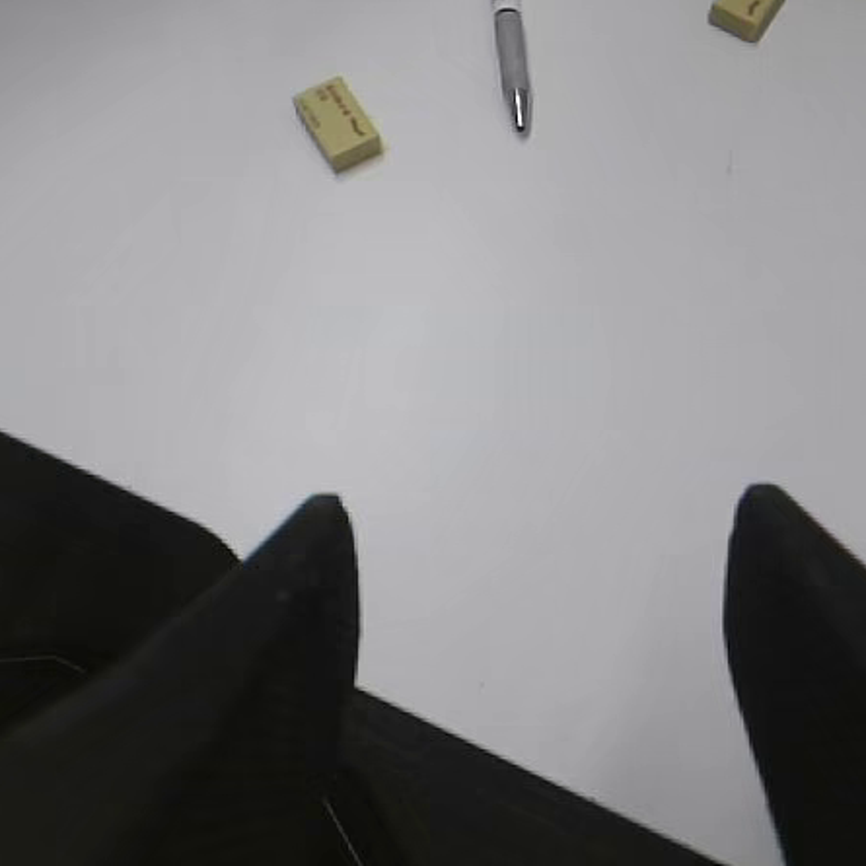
Width of the eraser at (331, 115) please. I need it in millimetres. Reply in plain English.

The breadth of the eraser at (331, 115) is about 21 millimeters.

Can you estimate how far the pen at (508, 4) is from the eraser at (331, 115) in millimetres? Reply in plain English.

Going straight from the eraser at (331, 115) to the pen at (508, 4) covers 87 millimeters.

Looking at this photo, what's the depth of the eraser at (331, 115) in millimetres? Reply in plain English.

The camera is separated from the eraser at (331, 115) by 362 millimeters.

